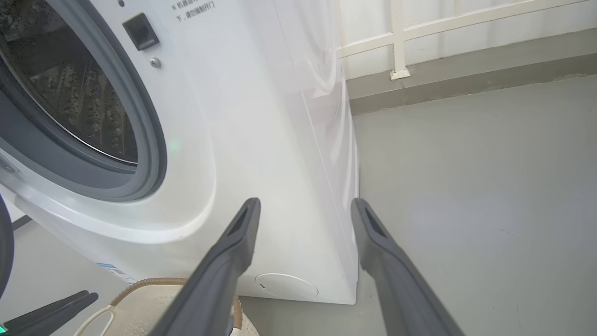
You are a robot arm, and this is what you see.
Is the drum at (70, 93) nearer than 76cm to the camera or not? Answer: Yes.
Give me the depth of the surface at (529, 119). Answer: Depth: 55.9cm.
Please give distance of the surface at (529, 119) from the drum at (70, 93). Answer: Looks like 102.3cm.
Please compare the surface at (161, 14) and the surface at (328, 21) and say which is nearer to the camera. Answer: The surface at (161, 14).
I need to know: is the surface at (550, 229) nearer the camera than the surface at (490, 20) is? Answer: Yes.
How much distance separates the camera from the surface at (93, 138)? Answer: Somewhere near 38.8cm.
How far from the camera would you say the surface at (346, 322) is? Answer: 36.2cm from the camera.
